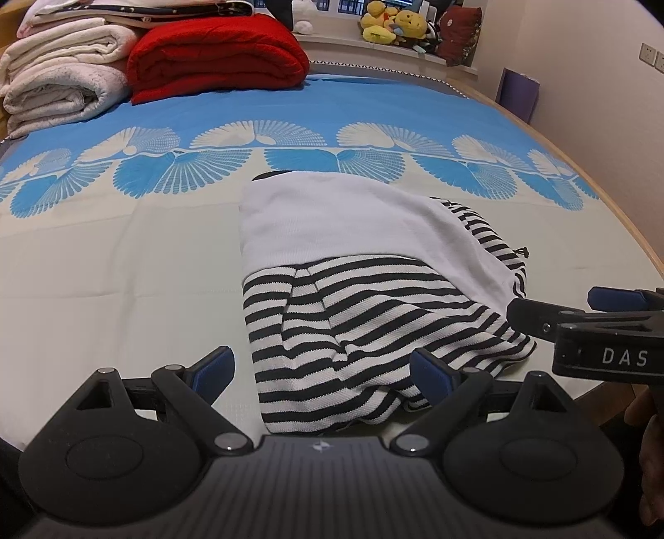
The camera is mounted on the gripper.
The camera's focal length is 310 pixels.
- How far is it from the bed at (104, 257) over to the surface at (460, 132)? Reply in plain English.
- A straight line from the bed at (104, 257) to the surface at (460, 132) would be 0.926 m long.
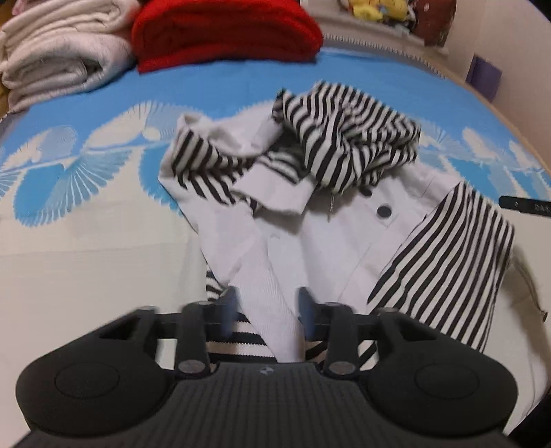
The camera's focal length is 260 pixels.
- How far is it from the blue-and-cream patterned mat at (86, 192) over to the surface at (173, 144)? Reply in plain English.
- A straight line from the blue-and-cream patterned mat at (86, 192) to the surface at (173, 144) would be 0.161 m long.
